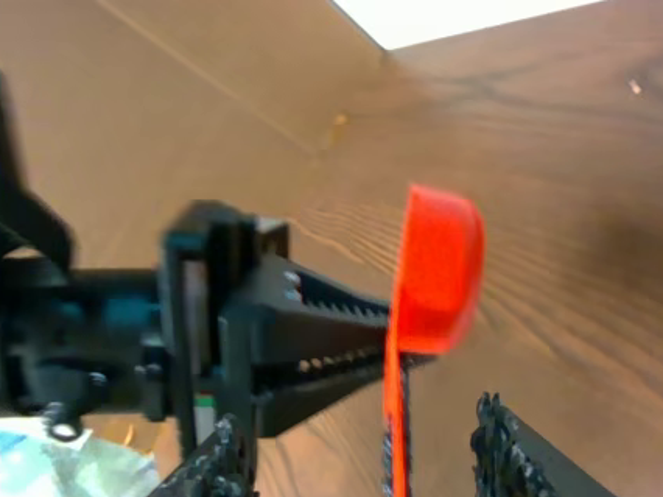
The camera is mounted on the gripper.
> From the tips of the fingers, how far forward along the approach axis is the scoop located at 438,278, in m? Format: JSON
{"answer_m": 0.077}
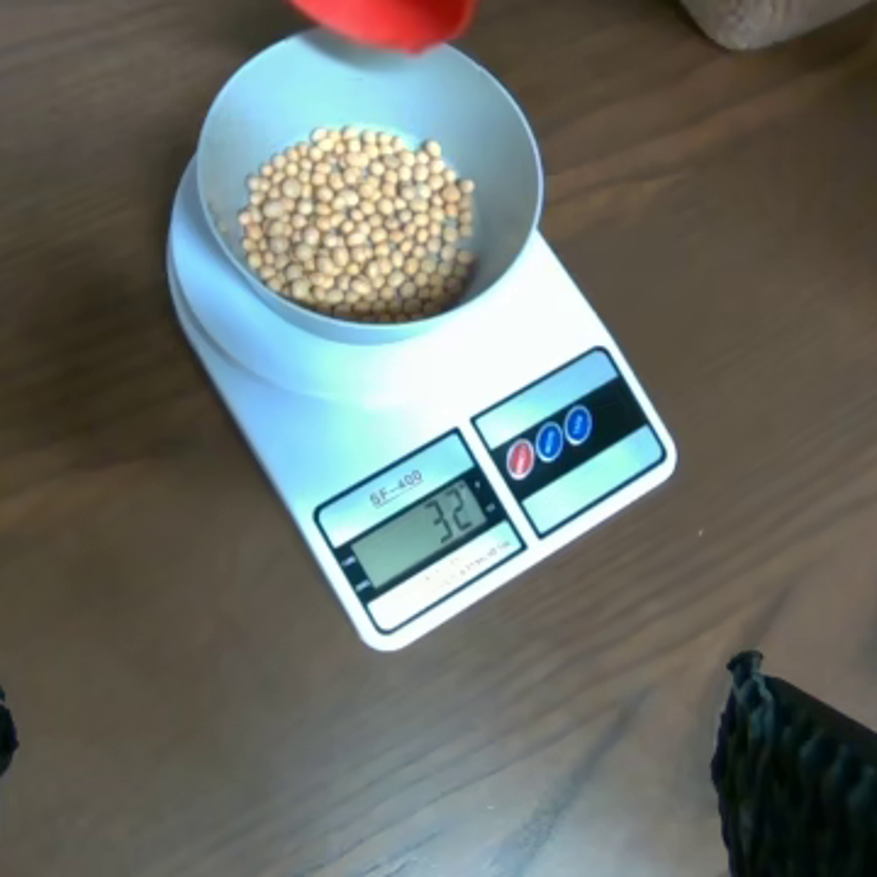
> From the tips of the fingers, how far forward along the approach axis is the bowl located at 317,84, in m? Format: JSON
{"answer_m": 0.258}
